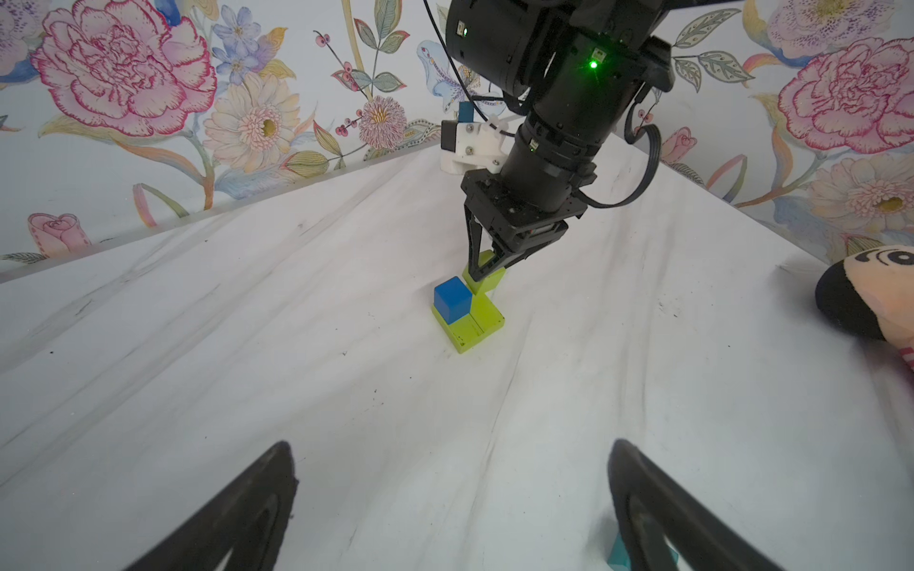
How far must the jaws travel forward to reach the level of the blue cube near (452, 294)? 0.228 meters
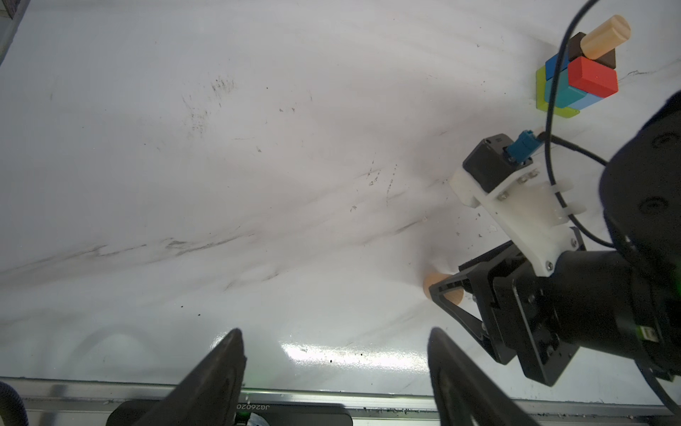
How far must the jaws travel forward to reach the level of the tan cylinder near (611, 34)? 0.263 meters
